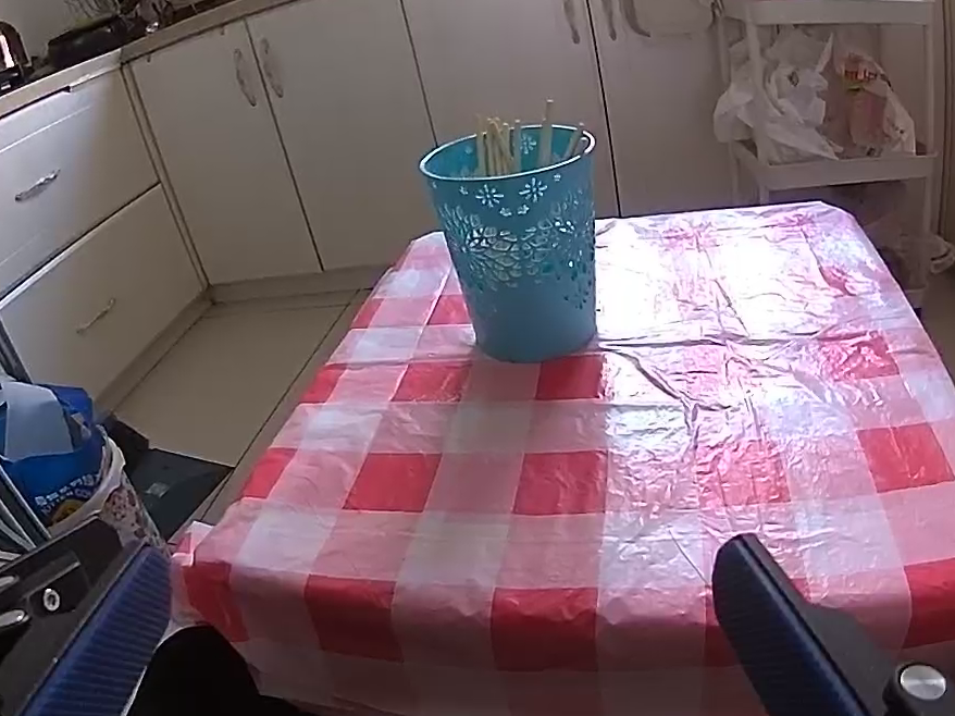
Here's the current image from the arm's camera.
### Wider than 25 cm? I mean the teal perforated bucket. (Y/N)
N

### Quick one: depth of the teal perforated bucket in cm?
around 46.6 cm

